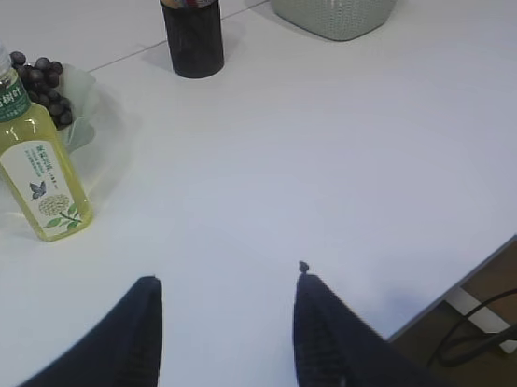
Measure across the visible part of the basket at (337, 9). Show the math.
Physical size ≈ 18.6 cm
Opposite edges: (274, 10), (391, 10)
Size in the image = 391 − 274 = 117 px
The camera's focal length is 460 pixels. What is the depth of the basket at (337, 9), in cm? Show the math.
Distance = focal length × physical size ÷ size in the image = 460 × 18.6 ÷ 117 = 73.1 cm
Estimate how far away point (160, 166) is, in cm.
54.9
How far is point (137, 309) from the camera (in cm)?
9.8
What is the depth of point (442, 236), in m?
0.442
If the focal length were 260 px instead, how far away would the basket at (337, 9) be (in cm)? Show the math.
Distance = focal length × physical size ÷ size in the image = 260 × 18.6 ÷ 117 = 41.3 cm
